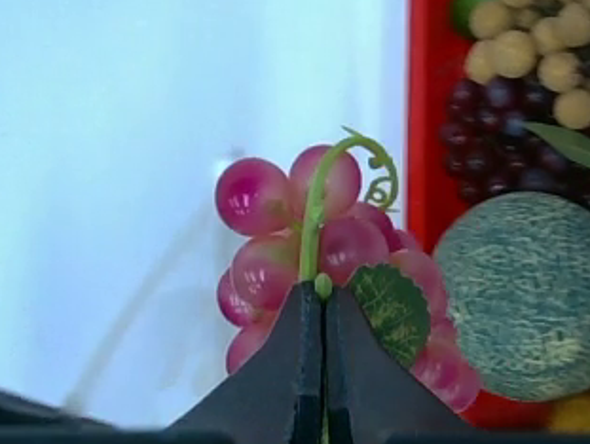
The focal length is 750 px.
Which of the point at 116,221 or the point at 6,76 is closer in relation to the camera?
the point at 116,221

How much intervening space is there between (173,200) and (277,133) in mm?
106

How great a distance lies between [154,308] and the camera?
2.002 feet

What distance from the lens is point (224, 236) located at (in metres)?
0.602

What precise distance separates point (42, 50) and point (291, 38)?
0.891 feet

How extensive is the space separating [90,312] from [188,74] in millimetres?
221

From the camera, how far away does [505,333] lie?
1.253 ft

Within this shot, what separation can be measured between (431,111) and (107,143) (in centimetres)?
32.1

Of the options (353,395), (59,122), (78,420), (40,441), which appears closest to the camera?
(40,441)

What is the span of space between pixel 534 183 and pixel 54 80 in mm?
481

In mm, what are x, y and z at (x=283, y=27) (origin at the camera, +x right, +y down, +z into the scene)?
(-9, -166, 632)

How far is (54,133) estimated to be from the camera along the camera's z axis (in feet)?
2.314

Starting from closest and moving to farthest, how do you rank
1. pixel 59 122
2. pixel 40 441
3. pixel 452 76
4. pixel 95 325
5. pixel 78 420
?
pixel 40 441 → pixel 78 420 → pixel 452 76 → pixel 95 325 → pixel 59 122

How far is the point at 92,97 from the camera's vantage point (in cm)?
69.8

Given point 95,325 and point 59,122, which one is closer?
point 95,325

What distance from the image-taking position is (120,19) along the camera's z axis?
710 millimetres

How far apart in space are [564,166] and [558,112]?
0.033 metres

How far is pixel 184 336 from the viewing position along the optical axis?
593 mm

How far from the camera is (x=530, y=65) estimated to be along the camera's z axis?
44.4 cm

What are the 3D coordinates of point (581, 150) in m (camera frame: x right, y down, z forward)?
(0.172, -0.043, 0.437)

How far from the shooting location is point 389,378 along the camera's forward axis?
96 millimetres

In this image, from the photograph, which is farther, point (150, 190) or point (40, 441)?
point (150, 190)

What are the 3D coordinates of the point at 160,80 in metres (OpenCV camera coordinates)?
(-0.120, -0.127, 0.671)
